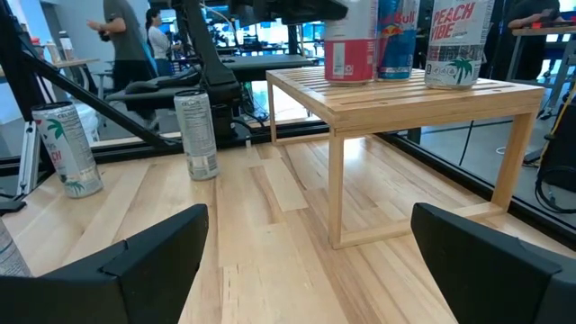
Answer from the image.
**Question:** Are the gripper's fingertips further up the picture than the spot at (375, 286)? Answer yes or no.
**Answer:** Yes.

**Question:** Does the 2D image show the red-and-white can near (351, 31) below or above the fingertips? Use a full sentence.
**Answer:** In the 2D image, the red-and-white can near (351, 31) is above the fingertips.

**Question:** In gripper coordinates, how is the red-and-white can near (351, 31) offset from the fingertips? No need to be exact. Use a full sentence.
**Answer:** Using the gripper's own axes, the move from the fingertips to the red-and-white can near (351, 31) is 0.07 m right, 0.08 m up and 0.30 m forward.

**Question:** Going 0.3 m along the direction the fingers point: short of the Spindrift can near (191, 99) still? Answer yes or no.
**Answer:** Yes

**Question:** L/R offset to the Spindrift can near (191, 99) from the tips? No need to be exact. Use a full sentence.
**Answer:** The arm's lateral step to align the jaws with the Spindrift can near (191, 99) is 0.17 m left.

